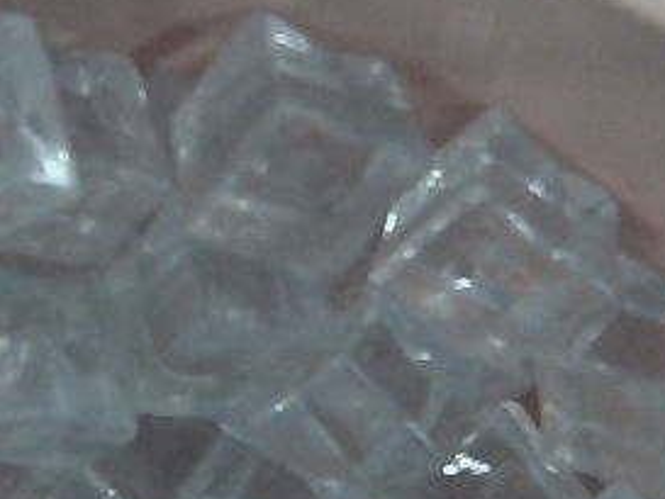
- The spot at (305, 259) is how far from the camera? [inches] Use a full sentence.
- The image puts the spot at (305, 259) at a depth of 5.6 in.
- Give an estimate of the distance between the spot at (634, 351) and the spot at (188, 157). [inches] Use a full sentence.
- The straight-line distance between the spot at (634, 351) and the spot at (188, 157) is 2.5 in.
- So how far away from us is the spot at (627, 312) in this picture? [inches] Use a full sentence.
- In camera coordinates, the spot at (627, 312) has a depth of 6.0 in.
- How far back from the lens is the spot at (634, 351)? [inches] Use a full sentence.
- From the lens, the spot at (634, 351) is about 6.0 in away.
